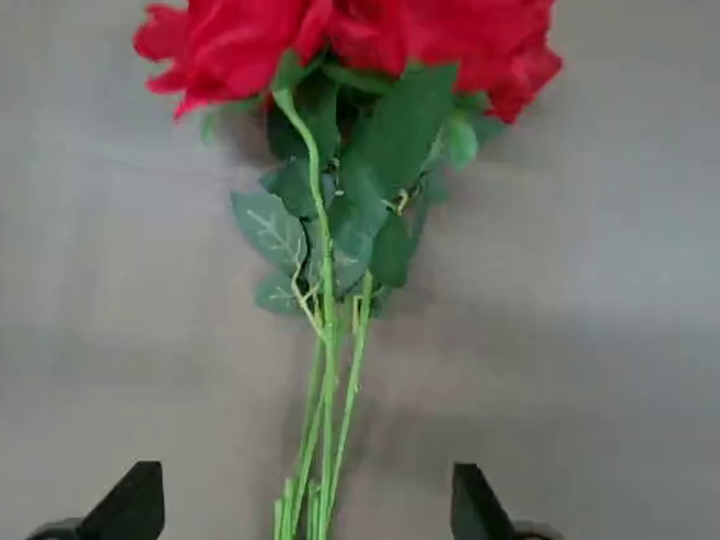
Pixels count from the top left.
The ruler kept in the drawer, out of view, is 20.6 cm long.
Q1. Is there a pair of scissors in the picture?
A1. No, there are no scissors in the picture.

Q2. Vertical offset of the red flowers at column 341, row 190 w.r.t. gripper axis, gripper frame. No need to be exact. Answer in a sentence.
A2. Aligning the fingers with the red flowers at column 341, row 190, as seen in the wrist camera, takes a vertical move of 0.10 meters up.

Q3. How much lateral travel brings the tool tip in line with the red flowers at column 341, row 190? No need to be exact. Answer in a sentence.
A3. The horizontal offset in the image from the tool tip to the red flowers at column 341, row 190 is 0.01 meters right.

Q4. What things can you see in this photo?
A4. A bunch of red flowers with green leaves and stems, a greyish surface, and two black gripper fingers.

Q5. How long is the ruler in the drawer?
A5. 20.6 cm

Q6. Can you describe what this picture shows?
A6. A bunch of artificial-looking red flowers with long green stems lies on a plain greyish surface, with the two black fingers of a gripper at the bottom edge.

